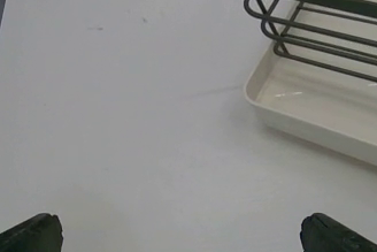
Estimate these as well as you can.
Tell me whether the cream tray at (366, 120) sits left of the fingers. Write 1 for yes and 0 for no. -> 0
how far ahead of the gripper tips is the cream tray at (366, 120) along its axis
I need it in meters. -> 0.151m
